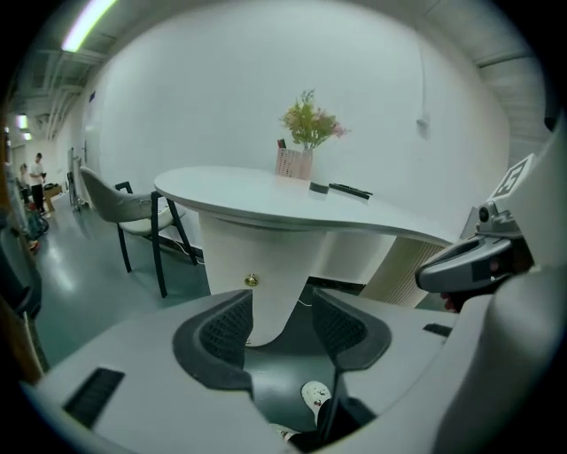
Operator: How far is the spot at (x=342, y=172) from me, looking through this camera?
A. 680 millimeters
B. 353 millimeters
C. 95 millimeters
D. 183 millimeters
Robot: A.
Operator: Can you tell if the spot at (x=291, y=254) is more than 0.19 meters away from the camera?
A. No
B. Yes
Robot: B.
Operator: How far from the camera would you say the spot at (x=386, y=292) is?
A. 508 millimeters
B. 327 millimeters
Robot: A.
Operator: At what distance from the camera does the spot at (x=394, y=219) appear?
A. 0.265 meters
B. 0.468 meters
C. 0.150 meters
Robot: A.
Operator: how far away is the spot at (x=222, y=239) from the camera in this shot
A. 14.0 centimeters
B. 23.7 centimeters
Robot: B.
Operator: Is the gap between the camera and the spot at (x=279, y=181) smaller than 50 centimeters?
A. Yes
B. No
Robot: A.
